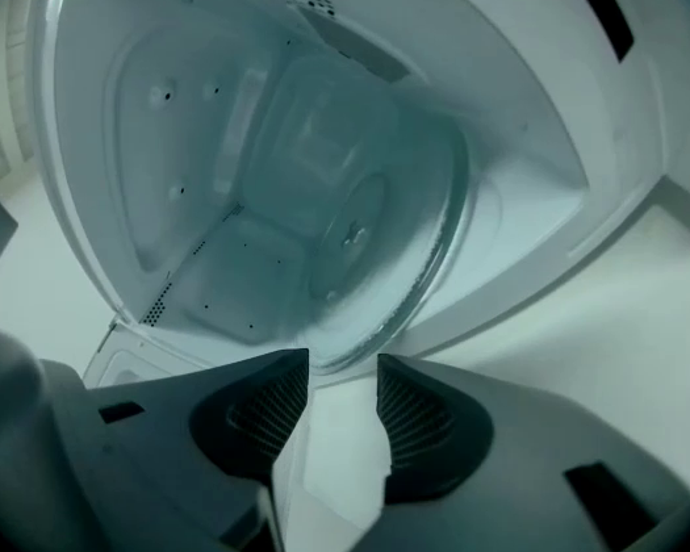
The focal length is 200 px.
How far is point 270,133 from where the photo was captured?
0.222 meters

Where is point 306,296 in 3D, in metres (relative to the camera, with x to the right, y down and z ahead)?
(-0.056, 0.030, 0.289)

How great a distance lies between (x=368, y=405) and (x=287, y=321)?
0.545 feet

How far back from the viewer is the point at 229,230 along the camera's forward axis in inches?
11.81

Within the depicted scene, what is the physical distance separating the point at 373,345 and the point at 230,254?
0.276 meters

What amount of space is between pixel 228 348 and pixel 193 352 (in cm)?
3.9

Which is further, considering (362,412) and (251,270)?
(251,270)

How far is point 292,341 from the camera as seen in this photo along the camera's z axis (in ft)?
0.821

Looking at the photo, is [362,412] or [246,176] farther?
[246,176]

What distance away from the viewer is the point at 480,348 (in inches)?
3.72

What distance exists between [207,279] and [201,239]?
0.191 feet

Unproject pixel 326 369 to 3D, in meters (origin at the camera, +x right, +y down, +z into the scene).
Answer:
(-0.013, 0.066, 0.134)

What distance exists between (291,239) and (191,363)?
24.9cm

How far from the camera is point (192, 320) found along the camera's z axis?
0.206 metres

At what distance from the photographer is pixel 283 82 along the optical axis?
0.169m

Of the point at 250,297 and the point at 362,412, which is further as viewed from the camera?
the point at 250,297

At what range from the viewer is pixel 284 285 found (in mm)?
317

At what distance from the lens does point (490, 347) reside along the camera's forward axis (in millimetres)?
90

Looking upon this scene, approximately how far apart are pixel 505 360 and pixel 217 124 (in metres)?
0.308

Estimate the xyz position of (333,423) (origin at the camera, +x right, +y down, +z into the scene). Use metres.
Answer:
(-0.012, 0.150, 0.179)

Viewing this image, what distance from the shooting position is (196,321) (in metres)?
0.208
